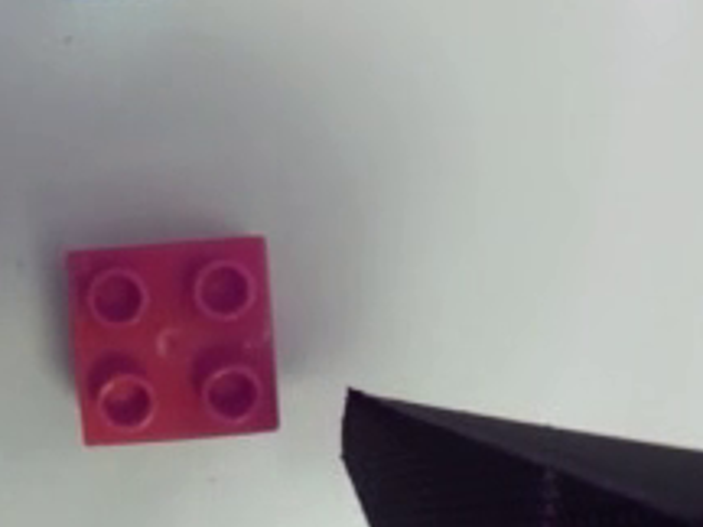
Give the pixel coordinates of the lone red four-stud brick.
(174,336)
